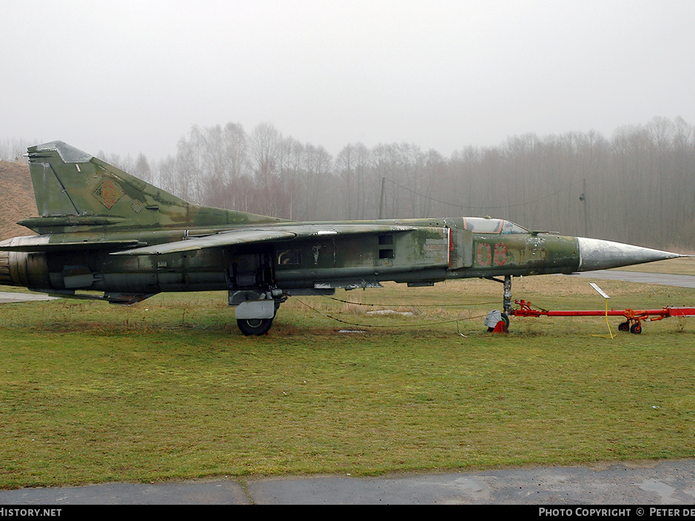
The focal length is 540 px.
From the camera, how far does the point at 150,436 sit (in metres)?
5.47

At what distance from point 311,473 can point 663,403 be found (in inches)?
184

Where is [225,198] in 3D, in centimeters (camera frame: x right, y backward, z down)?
(-1093, -4831, -555)

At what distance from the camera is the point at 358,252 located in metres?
11.6

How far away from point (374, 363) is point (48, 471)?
5.32 meters

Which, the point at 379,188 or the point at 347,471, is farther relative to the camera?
the point at 379,188

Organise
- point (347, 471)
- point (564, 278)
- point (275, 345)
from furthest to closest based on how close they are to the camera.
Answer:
point (564, 278), point (275, 345), point (347, 471)

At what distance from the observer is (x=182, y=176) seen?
5232 cm

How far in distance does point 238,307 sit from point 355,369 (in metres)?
3.81

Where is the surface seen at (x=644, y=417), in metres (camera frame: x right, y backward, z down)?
(3.37, -6.09, 1.78)

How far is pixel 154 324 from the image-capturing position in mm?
12961

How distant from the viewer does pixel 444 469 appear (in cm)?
461

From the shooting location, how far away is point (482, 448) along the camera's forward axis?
512 cm

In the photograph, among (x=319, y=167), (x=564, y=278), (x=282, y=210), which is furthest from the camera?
(x=319, y=167)

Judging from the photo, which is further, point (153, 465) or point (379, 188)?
point (379, 188)

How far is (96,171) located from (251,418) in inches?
333

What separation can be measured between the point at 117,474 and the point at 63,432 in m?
1.50

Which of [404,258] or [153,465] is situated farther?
[404,258]

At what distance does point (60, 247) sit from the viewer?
11449mm

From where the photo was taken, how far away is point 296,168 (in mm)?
57640

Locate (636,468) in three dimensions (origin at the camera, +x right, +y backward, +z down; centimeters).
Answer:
(250, -466, 181)

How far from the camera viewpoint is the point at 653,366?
8585 millimetres

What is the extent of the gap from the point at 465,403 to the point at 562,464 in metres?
1.97
